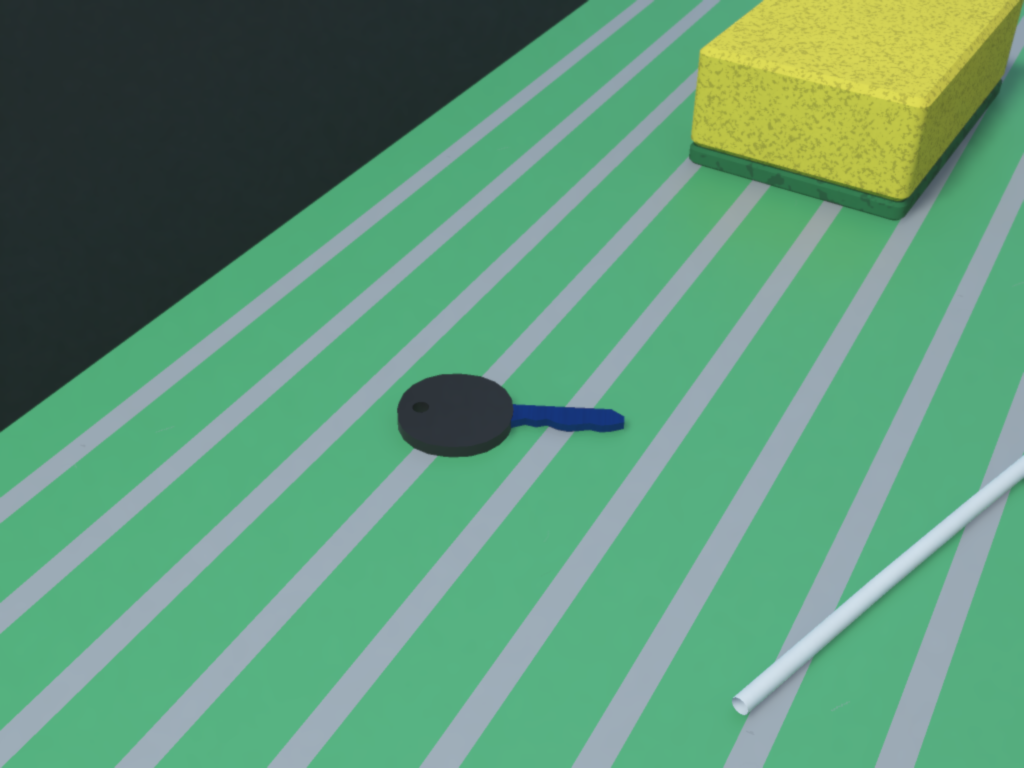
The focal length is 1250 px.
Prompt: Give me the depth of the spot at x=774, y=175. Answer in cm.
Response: approximately 38.1 centimeters

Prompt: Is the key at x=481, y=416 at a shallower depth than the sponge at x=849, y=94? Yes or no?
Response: yes

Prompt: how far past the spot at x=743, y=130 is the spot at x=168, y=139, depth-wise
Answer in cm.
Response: approximately 15.6 centimeters

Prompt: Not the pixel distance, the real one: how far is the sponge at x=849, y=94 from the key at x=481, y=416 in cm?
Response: approximately 15.1 centimeters

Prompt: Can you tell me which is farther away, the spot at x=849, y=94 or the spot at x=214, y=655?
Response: the spot at x=849, y=94

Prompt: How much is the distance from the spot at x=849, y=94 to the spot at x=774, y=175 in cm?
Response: approximately 3.6 centimeters

